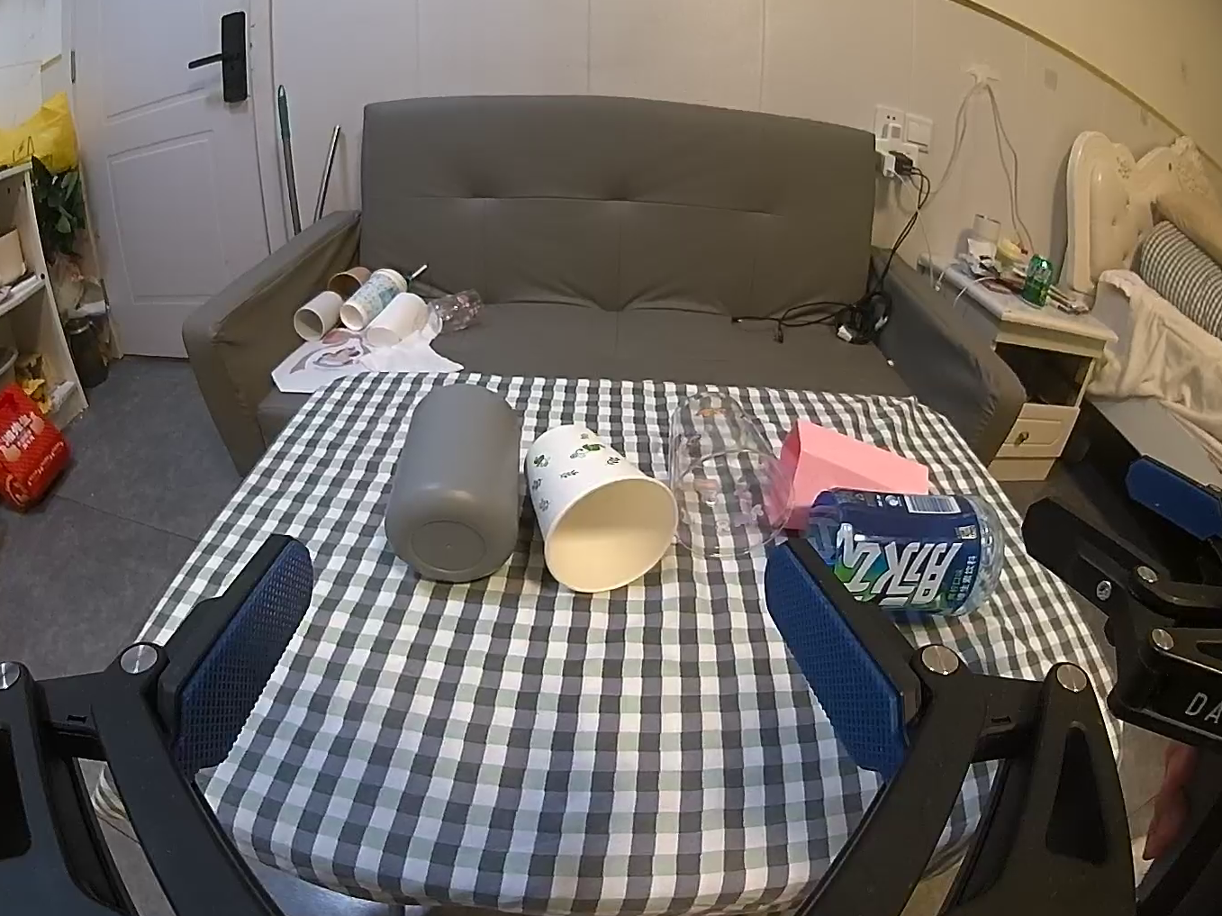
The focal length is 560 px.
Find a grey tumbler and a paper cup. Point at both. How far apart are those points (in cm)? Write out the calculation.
Grey tumbler: at (455, 497), depth ≈ 26.2 cm
Paper cup: at (604, 517), depth ≈ 27.9 cm
Gap across the image ≈ 7.6 cm
Depth gap = 27.9 - 26.2 = 1.7 cm
Total distance = √(gap across the image² + depth gap²) = √(7.6² + 1.7²) = 7.8 cm
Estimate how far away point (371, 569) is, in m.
0.291
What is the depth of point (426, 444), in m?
0.293
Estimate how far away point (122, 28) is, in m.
1.073
